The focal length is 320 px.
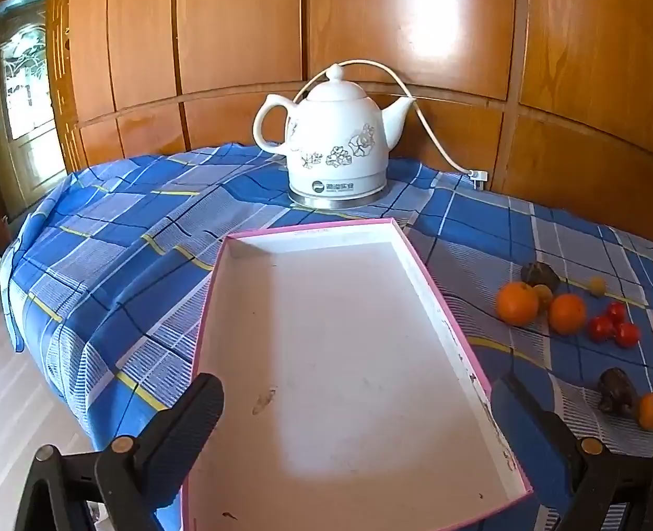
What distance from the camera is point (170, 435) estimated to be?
0.226 ft

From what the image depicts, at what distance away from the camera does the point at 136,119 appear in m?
0.807

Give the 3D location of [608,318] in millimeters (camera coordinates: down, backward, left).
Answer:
(53, -243, -301)

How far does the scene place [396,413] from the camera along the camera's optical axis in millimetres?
193

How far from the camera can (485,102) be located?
0.446 metres

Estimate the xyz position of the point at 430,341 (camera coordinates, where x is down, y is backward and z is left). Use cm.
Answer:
(6.0, -24.1, -8.2)

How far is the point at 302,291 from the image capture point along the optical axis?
299mm

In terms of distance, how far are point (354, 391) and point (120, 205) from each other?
0.583 m

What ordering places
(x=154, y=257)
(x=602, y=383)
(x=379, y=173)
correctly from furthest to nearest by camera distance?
(x=379, y=173), (x=154, y=257), (x=602, y=383)

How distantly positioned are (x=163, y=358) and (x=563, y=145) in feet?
2.079

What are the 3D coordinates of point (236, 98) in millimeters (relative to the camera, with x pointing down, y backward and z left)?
(-380, -644, 211)

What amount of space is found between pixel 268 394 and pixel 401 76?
0.528 m

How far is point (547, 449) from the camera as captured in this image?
0.056 meters

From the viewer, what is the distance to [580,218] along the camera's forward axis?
0.424m

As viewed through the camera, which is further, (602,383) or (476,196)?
(476,196)

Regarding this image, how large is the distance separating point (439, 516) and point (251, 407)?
0.141 metres

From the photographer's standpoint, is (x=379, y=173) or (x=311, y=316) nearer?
(x=311, y=316)

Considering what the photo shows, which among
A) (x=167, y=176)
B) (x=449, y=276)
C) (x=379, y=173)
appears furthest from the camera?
(x=167, y=176)

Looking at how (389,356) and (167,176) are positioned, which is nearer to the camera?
(389,356)

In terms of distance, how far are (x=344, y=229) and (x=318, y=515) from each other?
273 mm

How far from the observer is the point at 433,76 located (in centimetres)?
45.7

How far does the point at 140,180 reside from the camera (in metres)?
0.634

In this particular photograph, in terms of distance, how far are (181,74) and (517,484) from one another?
0.943 meters
